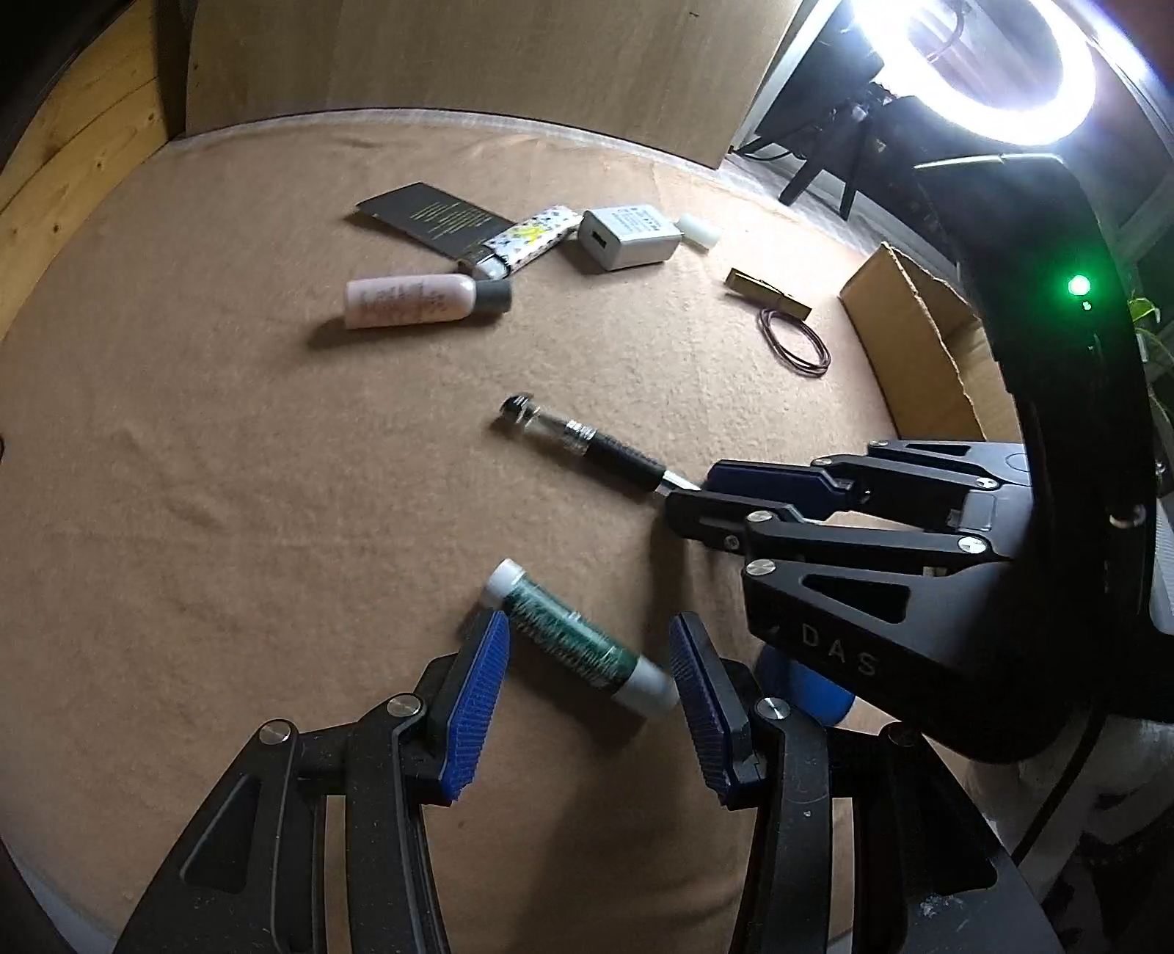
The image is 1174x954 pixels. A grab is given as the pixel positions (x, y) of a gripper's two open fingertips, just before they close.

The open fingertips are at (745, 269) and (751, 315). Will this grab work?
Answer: Yes

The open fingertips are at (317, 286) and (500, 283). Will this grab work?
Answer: No

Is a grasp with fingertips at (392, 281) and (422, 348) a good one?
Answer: Yes

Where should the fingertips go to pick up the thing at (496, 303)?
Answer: [[330, 316], [526, 316]]

